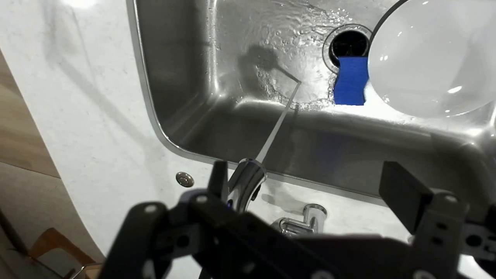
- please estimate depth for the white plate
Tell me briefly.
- 23.0 inches or so.
